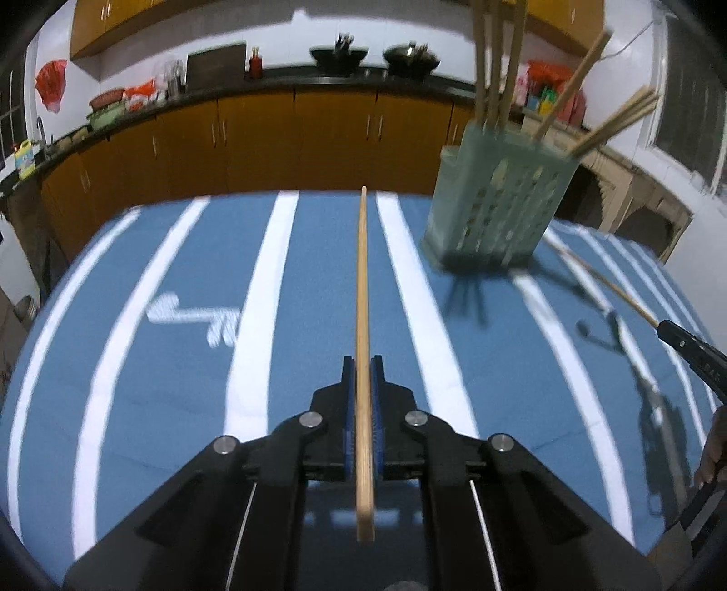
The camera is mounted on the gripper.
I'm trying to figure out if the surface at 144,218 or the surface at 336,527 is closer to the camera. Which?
The surface at 336,527 sits closer.
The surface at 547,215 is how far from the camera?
Maybe 23.9 cm.
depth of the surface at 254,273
Roughly 24.8 cm from the viewpoint.
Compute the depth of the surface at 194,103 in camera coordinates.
Roughly 93.8 cm from the viewpoint.
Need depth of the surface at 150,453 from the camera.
12.1 cm.
